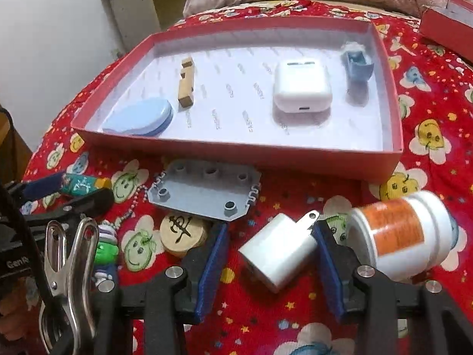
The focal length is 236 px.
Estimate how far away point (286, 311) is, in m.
0.10
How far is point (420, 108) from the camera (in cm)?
16.2
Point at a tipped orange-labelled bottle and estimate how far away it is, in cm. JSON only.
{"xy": [402, 235], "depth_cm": 8.6}
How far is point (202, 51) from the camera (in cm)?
25.6
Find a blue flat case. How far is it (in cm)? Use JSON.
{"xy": [140, 118], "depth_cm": 17.9}
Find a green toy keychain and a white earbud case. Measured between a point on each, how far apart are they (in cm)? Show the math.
Green toy keychain: at (105, 254), depth ≈ 11.7 cm
White earbud case: at (301, 87), depth ≈ 16.0 cm
Gap across the image ≈ 17.0 cm
Depth gap = 16.0 - 11.7 = 4.3 cm
Total distance = √(gap across the image² + depth gap²) = √(17.0² + 4.3²) = 17.5 cm
